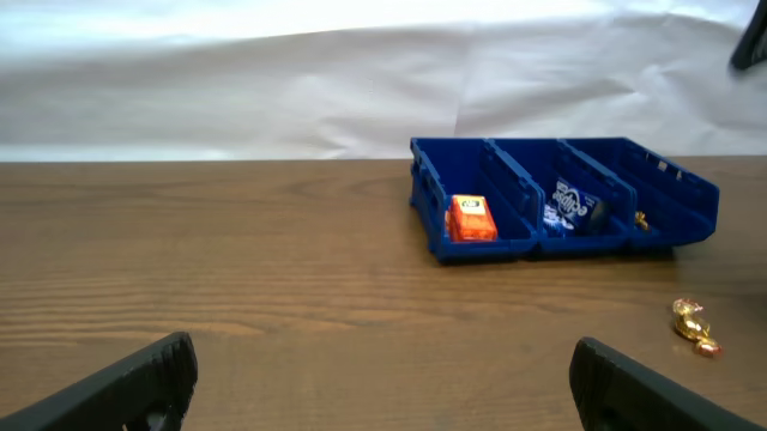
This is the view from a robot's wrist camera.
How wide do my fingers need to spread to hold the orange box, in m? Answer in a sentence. The true width of the orange box is 0.046 meters.
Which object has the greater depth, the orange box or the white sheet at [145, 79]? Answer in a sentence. Between the orange box and the white sheet, the greater distance from the camera belongs to the white sheet.
